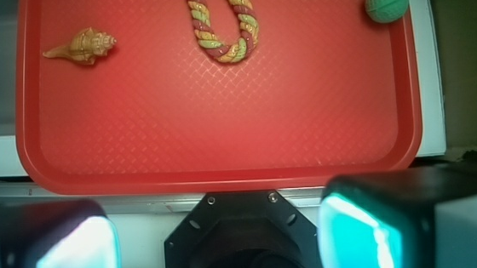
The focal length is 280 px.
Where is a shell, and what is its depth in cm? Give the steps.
Pixel: (85, 46)
Edges: (73, 37), (89, 65)
Size in the image = √((89 − 73)² + (65 − 37)²) = 32 px
True size ≈ 2.8 cm
Distance = focal length × true size ÷ size in the image = 280 × 2.8 ÷ 32 = 24.5 cm
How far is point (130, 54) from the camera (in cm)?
28.1
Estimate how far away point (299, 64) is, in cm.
28.2
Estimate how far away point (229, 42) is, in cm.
28.1
